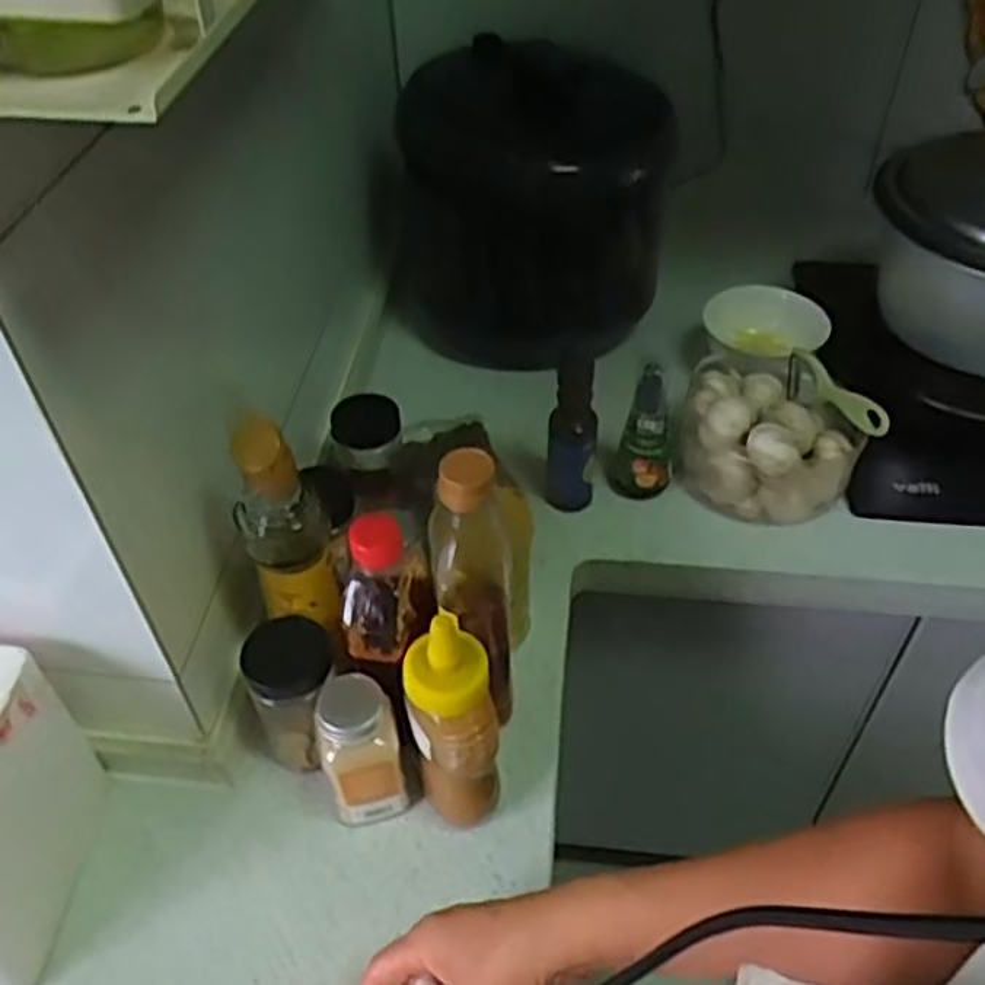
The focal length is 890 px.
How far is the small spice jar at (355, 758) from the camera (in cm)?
58.6
